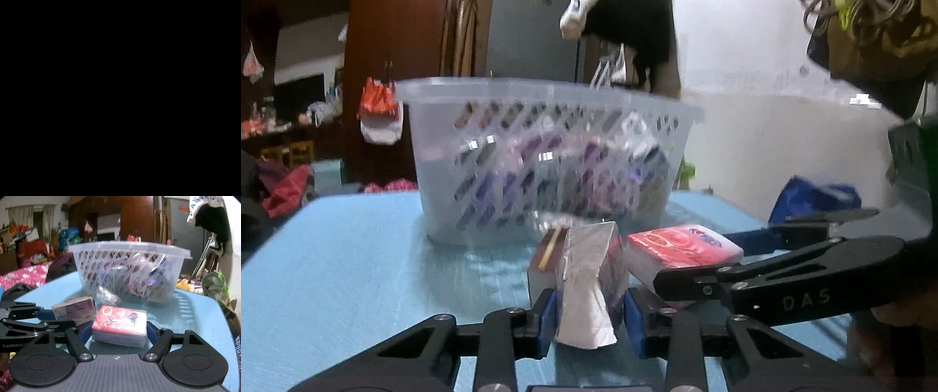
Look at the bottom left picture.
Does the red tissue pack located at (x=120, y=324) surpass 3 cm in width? Yes.
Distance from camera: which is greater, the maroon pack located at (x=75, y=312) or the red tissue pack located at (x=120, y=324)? maroon pack
